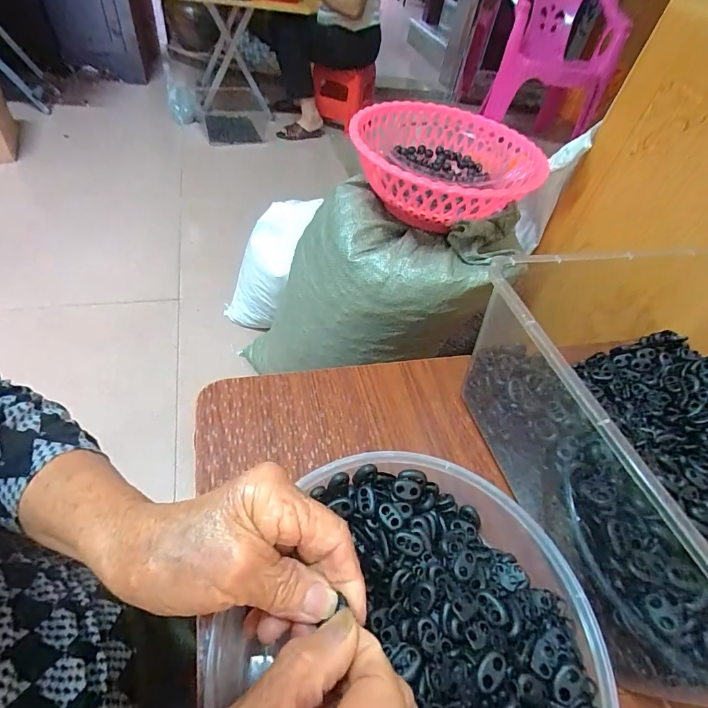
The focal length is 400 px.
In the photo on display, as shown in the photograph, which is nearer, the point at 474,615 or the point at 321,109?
the point at 474,615

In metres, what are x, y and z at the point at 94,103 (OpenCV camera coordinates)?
(-1.181, -1.141, 1.825)

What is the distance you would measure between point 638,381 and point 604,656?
0.275 meters

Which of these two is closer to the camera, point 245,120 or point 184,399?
point 184,399

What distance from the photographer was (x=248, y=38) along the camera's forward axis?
7.161ft

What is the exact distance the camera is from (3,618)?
0.718 feet

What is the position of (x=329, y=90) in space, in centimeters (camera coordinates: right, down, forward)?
(-12.0, -128.4, 195.8)

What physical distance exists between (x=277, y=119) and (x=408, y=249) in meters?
1.710

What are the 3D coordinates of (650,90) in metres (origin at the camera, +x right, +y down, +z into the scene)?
(0.383, -0.340, 0.519)

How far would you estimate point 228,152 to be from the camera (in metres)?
1.844

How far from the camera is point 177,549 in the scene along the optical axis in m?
0.168

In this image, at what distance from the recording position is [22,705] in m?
0.206

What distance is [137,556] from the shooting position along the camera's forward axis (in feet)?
0.557

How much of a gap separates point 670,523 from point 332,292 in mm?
517

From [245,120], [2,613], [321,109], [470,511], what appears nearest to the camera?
[2,613]

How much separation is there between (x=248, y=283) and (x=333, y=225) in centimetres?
44.0

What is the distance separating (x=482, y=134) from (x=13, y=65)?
1.983 meters

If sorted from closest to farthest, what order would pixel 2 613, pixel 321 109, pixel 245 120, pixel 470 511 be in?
pixel 2 613 < pixel 470 511 < pixel 245 120 < pixel 321 109

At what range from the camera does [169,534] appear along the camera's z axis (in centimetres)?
17.2

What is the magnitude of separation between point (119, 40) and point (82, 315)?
1.575 m

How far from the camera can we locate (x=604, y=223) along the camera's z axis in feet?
1.982

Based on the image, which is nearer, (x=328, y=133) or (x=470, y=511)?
(x=470, y=511)

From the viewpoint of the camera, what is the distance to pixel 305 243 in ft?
2.269
